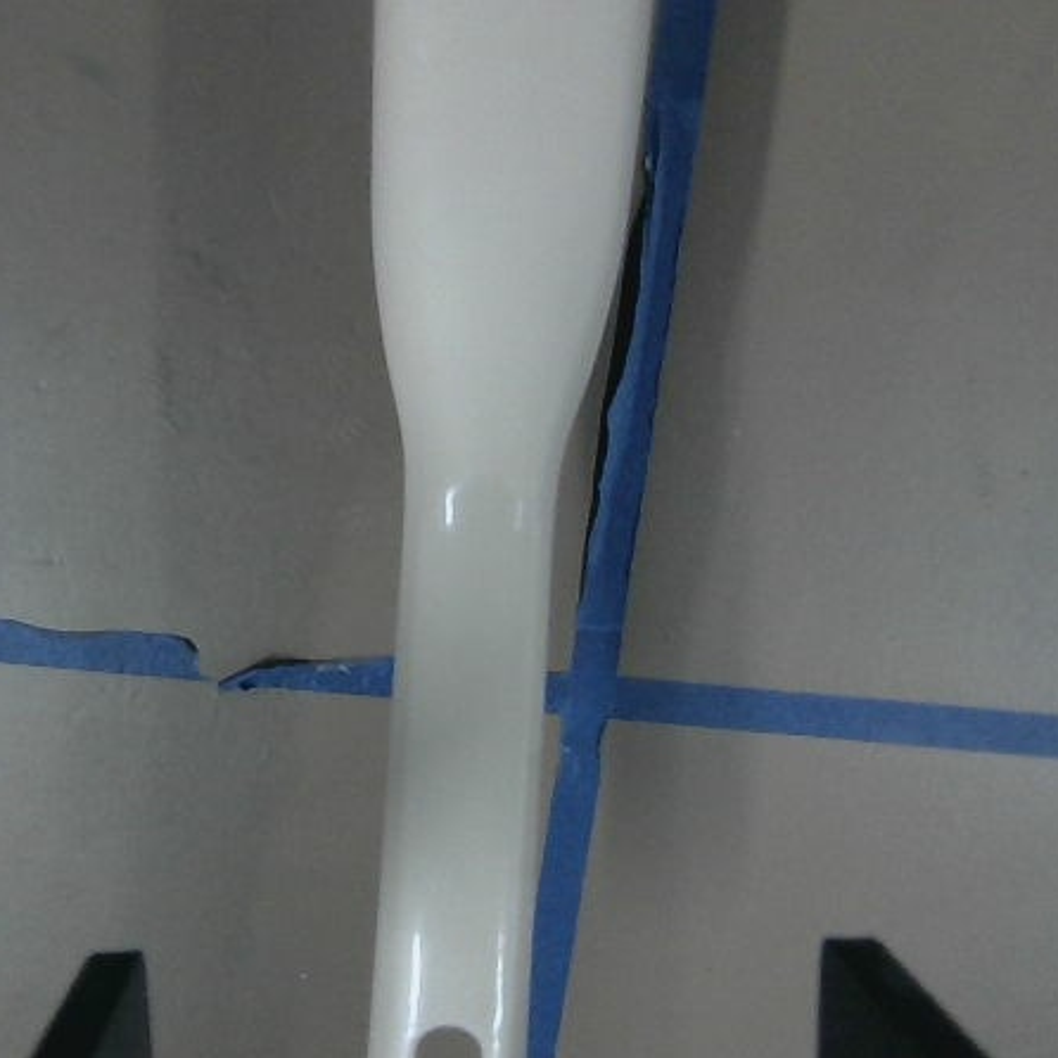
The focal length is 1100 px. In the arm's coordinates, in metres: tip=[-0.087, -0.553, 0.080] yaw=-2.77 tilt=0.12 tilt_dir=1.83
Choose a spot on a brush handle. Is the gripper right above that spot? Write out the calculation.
Brush handle: at (508, 100)
Where the gripper would land: (474, 956)
Gap right in the image: about 0.006 m
Gap up in the image: about 0.122 m
Image right, in the arm's axes = (cos(yaw), sin(yaw)) = (cos(-2.77), sin(-2.77)) = (-0.932, -0.363)
Image up, in the arm's axes = (-sin(yaw), cos(yaw)) = (0.363, -0.932)
Move = gap right * image right + gap up * image up = 0.006 * (-0.932, -0.363) + 0.122 * (0.363, -0.932) = (0.039, -0.116) m
New position = tip + move = (-0.087, -0.553) + (0.039, -0.116) = (-0.048, -0.669) m
Distance to move = sqrt(0.039^2 + (-0.116)^2) = 0.122 m
Lined up (within 0.02 m)? 0.122 >= 0.02, so no
